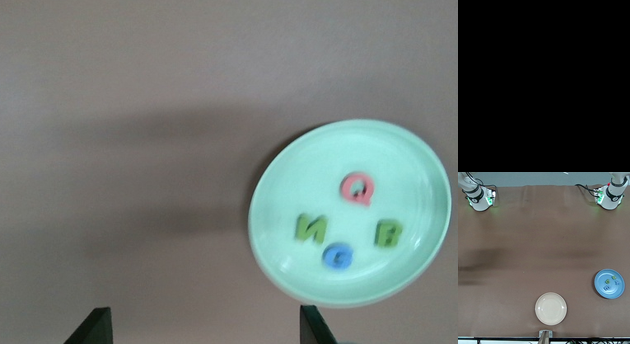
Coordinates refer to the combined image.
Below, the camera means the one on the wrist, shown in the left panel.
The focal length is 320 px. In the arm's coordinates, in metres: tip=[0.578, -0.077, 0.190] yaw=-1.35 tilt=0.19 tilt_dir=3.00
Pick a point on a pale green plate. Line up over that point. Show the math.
Pale green plate: pixel (406, 173)
Going straight down, the gripper lands at: (226, 198)
Gap right in the image ≈ 0.186 m
Gap up in the image ≈ 0.028 m
Image right, in the arm's axes = (cos(yaw), sin(yaw)) = (cos(-1.35), sin(-1.35)) = (0.219, -0.976)
Image up, in the arm's axes = (-sin(yaw), cos(yaw)) = (0.976, 0.219)
Move = gap right × image right + gap up × image up = 0.186 × (0.219, -0.976) + 0.028 × (0.976, 0.219) = (0.068, -0.175) m
New position = tip + move = (0.578, -0.077) + (0.068, -0.175) = (0.646, -0.252) m
Distance to move = √(0.068² + (-0.175)²) = 0.188 m
Lined up before moving (within 0.02 m)? 0.188 ≥ 0.02, so no
